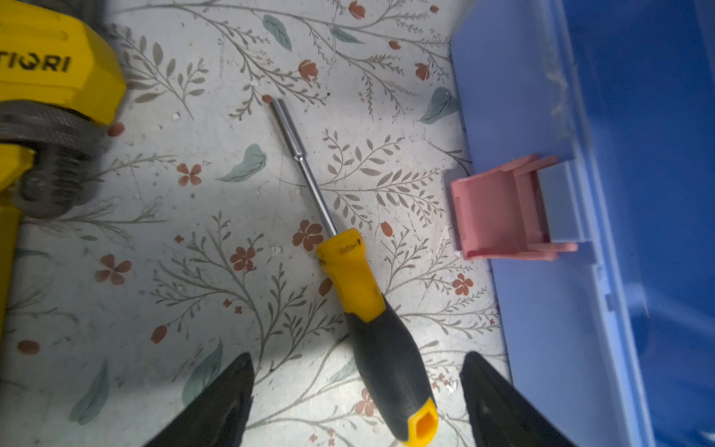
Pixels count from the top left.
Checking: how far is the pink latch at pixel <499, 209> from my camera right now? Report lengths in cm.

14.2 cm

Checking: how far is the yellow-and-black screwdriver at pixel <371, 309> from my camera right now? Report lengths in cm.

12.5 cm

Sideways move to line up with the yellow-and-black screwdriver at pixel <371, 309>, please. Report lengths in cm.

0.8 cm right

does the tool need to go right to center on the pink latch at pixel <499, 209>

yes

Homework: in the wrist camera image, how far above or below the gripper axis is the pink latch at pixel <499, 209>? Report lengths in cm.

3.1 cm up

